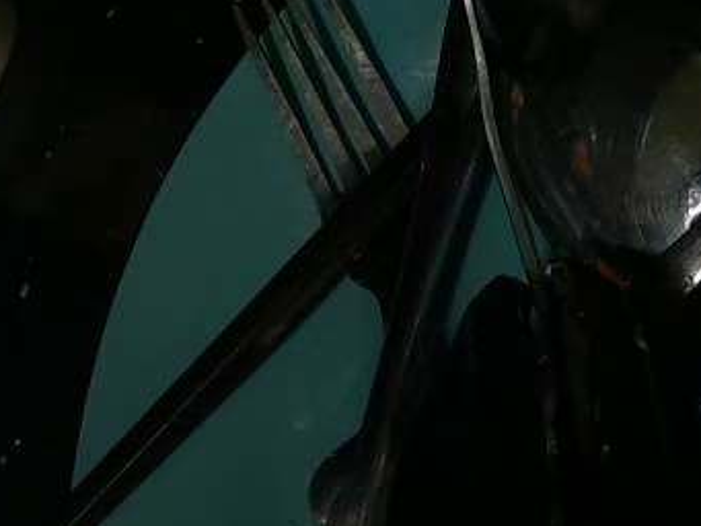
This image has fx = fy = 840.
How far off is the surface at (64, 124) from the surface at (282, 280)? Give it in centimeters.
=> 14 cm
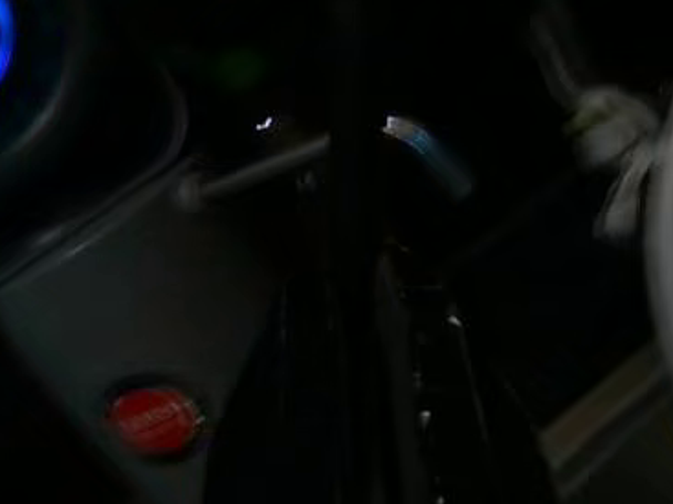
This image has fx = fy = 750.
How far off is the surface at (59, 343) from the surface at (609, 455)? Give it in centimeters.
=> 31 cm
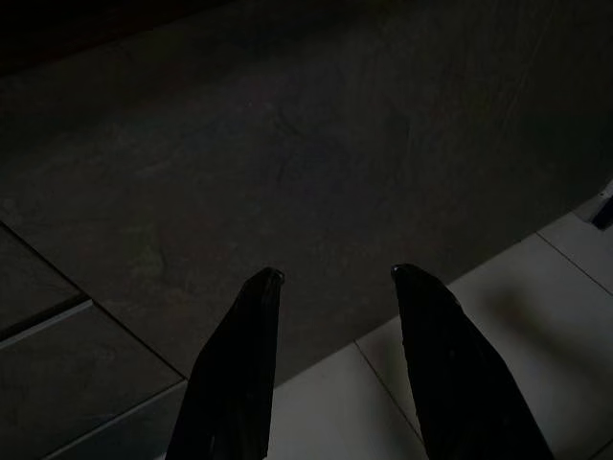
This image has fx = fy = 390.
How far off is the surface at (132, 109) from the surface at (18, 393)? Give it in centimeters.
=> 30 cm
